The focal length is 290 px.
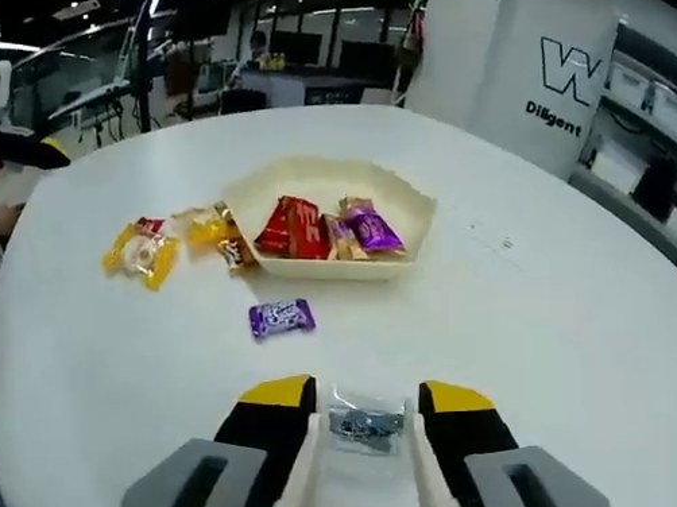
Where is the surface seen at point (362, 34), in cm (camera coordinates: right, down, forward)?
(24.6, -297.2, 301.9)

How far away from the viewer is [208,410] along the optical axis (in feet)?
0.453

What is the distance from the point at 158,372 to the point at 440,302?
0.730 feet

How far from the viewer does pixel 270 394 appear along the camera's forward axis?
8.7 centimetres

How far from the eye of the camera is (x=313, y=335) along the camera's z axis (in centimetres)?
19.1

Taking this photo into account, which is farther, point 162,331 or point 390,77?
point 390,77

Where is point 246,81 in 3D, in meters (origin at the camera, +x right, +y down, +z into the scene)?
(-0.961, -1.706, 2.373)

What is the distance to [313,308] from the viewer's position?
0.689 feet

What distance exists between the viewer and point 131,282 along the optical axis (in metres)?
0.203

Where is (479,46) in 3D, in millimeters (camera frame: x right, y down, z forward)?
(1102, -1702, 1654)

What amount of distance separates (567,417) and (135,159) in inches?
26.79

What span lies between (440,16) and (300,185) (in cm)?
257.4

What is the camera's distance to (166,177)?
1.175 ft

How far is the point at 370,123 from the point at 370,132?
4.33 inches

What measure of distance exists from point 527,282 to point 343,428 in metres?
0.244

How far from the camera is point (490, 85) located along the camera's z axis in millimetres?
1879

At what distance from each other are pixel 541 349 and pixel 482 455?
198 millimetres

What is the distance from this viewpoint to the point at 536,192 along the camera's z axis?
49.4 cm

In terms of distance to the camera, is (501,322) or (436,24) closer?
(501,322)

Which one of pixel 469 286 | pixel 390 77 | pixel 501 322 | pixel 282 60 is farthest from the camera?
pixel 390 77

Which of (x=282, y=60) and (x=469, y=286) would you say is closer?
(x=469, y=286)

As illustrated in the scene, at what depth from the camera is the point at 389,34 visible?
277.0 cm

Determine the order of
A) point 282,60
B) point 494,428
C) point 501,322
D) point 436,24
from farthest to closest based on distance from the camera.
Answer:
point 282,60 → point 436,24 → point 501,322 → point 494,428
